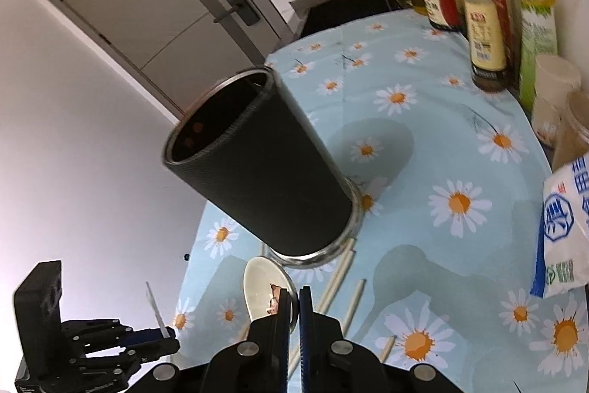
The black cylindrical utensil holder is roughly 9.3 centimeters across.
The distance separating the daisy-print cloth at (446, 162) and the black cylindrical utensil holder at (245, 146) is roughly 20.8 centimeters.
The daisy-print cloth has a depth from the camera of 23.9 centimeters.
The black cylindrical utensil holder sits 15.3 centimeters from the camera.
